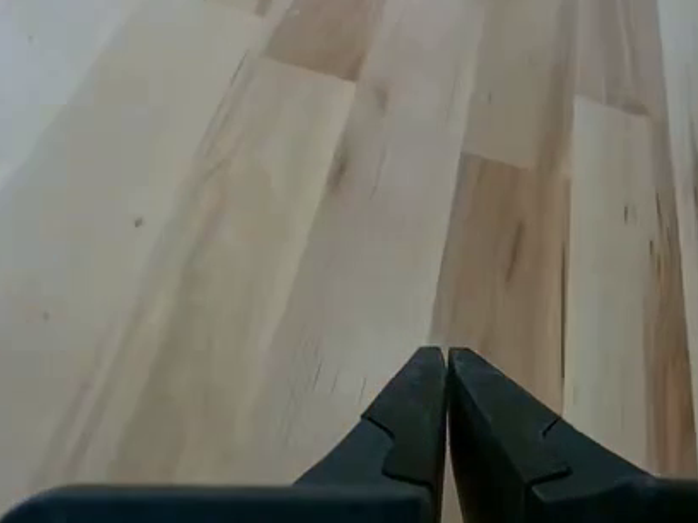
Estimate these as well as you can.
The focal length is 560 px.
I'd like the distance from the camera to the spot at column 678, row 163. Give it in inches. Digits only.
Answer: 8.6
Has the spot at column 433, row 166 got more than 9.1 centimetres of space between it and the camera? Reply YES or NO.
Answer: YES
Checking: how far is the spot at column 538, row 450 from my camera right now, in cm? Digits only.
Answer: 6.3
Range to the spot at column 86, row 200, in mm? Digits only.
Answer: 175
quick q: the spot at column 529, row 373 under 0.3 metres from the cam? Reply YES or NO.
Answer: YES
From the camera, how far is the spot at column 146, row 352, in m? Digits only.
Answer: 0.154
